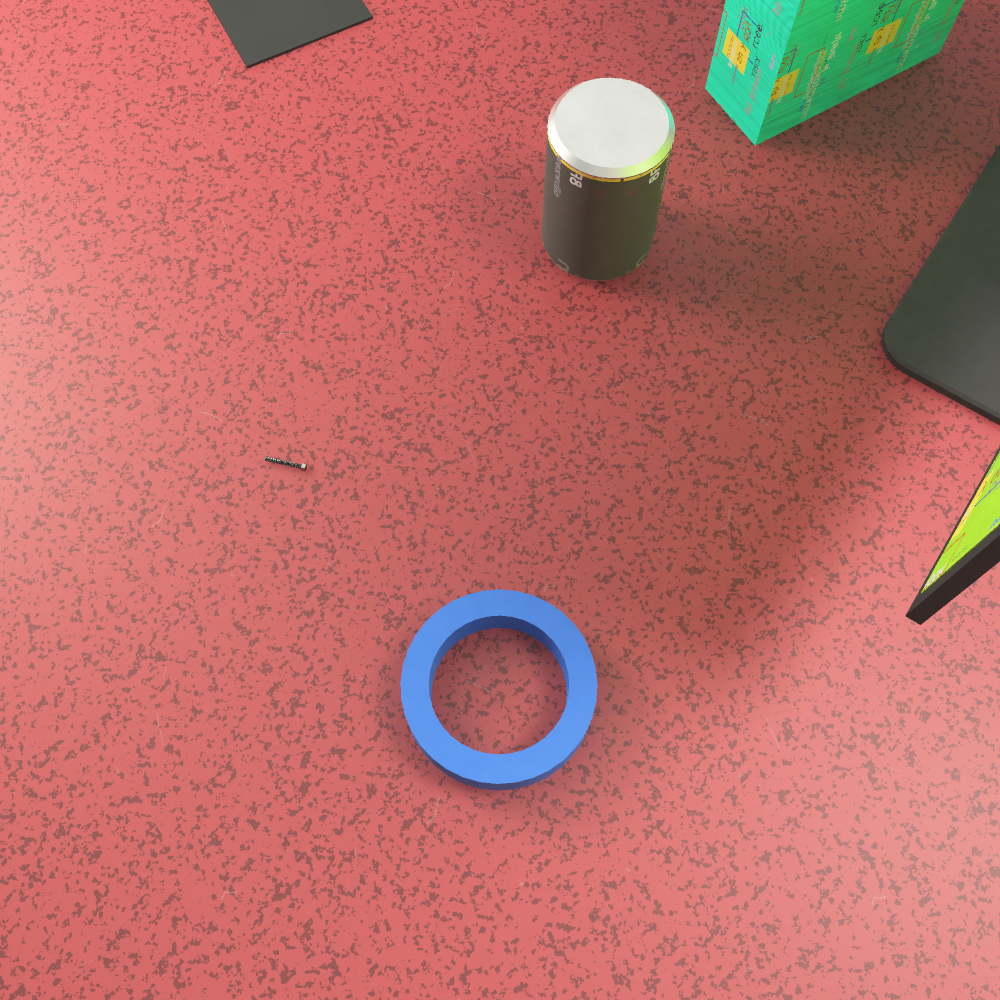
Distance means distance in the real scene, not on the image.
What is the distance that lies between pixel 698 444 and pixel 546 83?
30.1 centimetres

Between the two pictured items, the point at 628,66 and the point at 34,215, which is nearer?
the point at 34,215

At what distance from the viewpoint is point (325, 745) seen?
603mm

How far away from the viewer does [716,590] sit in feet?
2.091

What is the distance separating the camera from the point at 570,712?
58.6 cm

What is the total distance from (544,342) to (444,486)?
0.388 ft

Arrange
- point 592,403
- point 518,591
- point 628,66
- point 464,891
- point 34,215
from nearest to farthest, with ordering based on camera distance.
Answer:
point 464,891 < point 518,591 < point 592,403 < point 34,215 < point 628,66

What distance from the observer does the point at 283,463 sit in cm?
66.6

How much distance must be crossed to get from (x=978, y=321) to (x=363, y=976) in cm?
53.5

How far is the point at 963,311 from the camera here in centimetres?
70.0

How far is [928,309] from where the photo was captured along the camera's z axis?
700 millimetres

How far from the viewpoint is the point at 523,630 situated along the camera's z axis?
0.624 m

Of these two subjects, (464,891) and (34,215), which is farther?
(34,215)

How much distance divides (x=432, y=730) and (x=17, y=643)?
24.7 cm

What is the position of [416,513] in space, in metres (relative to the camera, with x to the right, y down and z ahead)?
(-0.050, 0.008, 0.656)

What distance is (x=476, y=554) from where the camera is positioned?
64.6 centimetres

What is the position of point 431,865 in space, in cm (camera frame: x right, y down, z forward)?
(-3.6, 19.3, 57.8)

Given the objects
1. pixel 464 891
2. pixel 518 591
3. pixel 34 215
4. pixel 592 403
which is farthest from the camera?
pixel 34 215

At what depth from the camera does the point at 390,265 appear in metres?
0.725

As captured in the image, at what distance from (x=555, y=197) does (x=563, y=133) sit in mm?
44

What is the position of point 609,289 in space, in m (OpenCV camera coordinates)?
(0.072, -0.138, 0.718)

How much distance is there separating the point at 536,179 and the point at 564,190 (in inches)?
4.37
